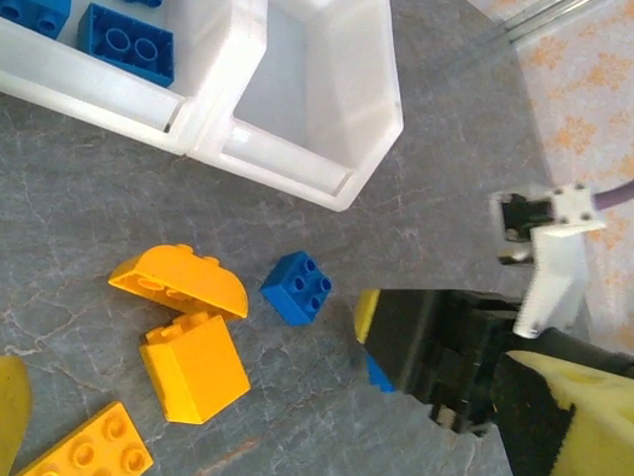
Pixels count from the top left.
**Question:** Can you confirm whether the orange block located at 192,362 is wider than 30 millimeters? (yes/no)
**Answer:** yes

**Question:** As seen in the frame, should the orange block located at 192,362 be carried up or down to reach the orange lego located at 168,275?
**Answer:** up

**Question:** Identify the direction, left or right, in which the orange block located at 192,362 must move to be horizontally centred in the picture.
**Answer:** right

